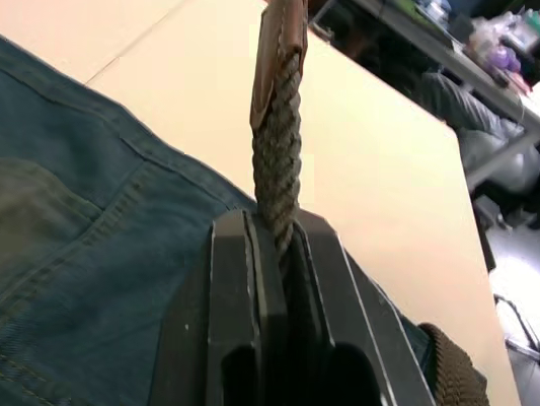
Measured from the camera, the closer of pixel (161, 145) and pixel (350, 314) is pixel (350, 314).
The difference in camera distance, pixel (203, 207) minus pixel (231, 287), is 19.7 cm.
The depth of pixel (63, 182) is 22.6 cm.
